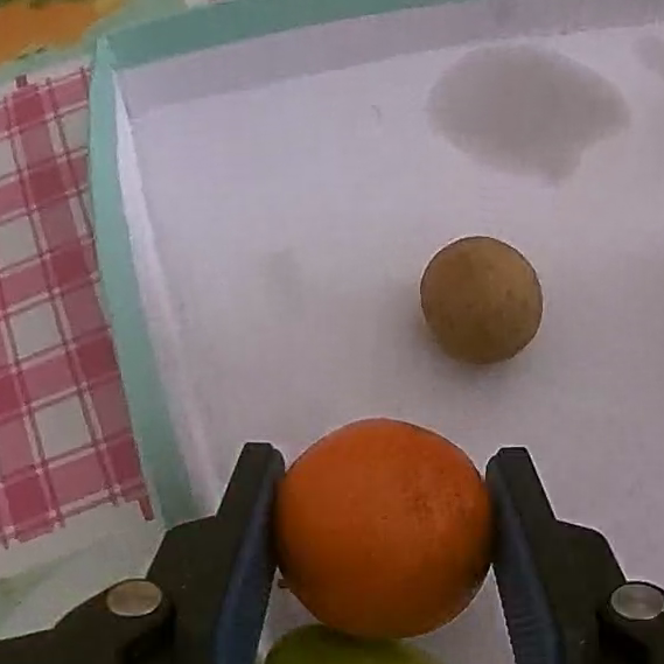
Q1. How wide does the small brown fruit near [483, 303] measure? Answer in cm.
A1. 2.4 centimeters

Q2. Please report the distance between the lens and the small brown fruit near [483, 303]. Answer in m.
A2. 0.140 meters

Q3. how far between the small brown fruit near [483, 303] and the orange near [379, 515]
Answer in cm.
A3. 5.7 centimeters

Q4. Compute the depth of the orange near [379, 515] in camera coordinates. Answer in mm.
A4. 94 millimeters

